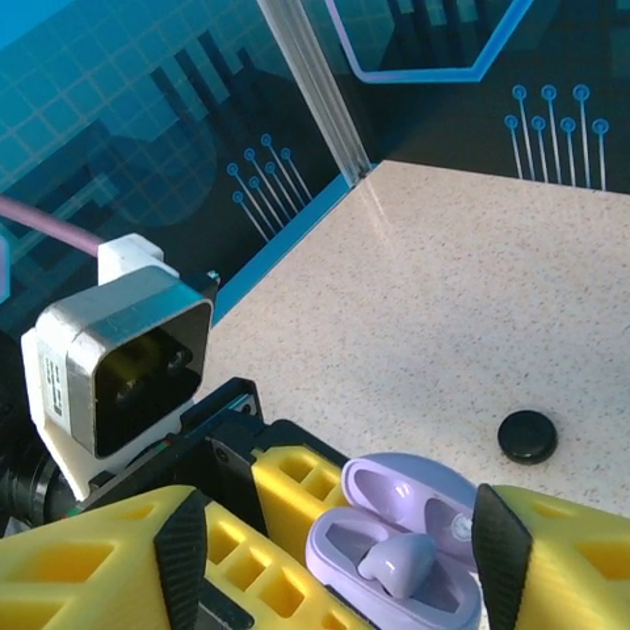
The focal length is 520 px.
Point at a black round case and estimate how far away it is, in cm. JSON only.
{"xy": [526, 436], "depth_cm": 43.5}
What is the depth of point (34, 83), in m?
0.595
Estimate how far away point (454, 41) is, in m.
0.609
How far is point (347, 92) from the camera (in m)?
0.815
